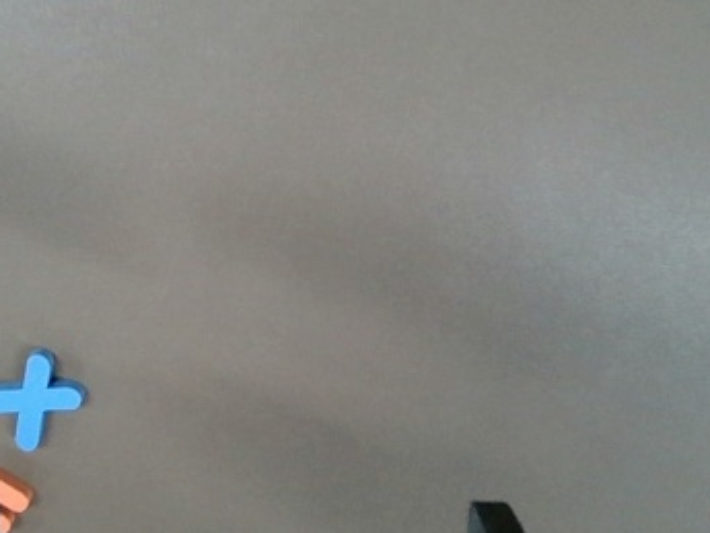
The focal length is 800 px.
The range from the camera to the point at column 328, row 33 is 28.2 centimeters.
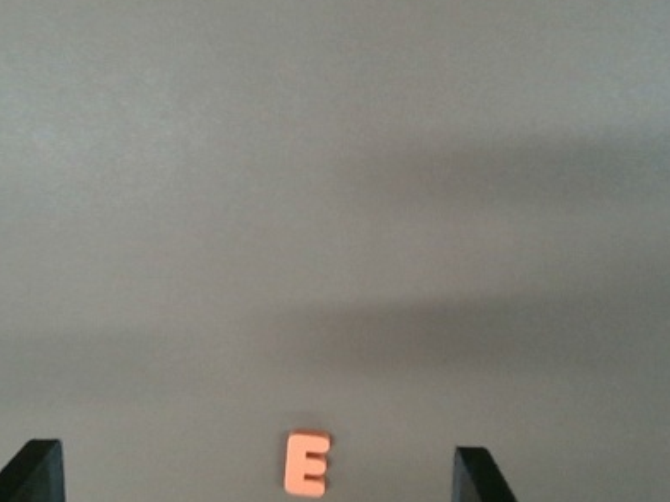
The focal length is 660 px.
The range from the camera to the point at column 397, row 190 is 31.6 centimeters.
